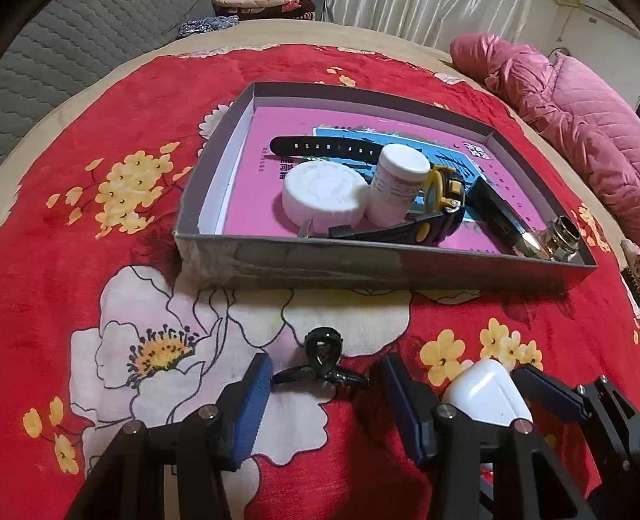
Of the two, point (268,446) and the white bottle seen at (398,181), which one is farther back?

the white bottle seen at (398,181)

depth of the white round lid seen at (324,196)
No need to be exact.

14 centimeters

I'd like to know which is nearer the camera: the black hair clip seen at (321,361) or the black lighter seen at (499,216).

the black hair clip

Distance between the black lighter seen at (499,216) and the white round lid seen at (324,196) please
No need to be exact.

13 centimeters

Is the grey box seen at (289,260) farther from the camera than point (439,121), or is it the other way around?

point (439,121)

